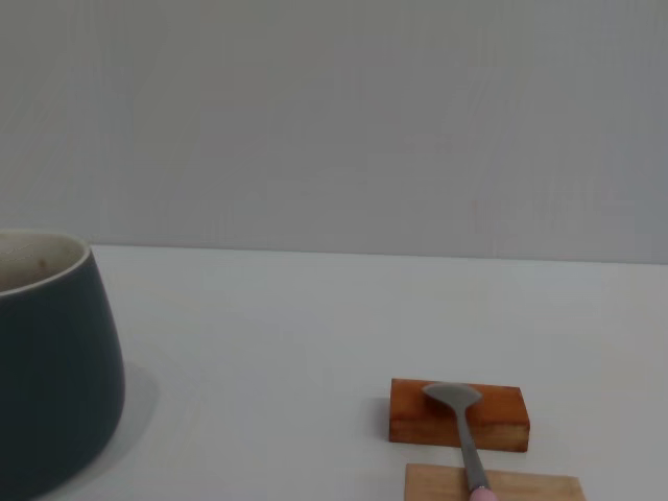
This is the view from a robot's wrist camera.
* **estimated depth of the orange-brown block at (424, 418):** 27.1 cm
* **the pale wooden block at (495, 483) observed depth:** 22.0 cm
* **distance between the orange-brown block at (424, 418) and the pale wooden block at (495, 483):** 5.5 cm
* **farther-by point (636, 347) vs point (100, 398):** 10.8 cm
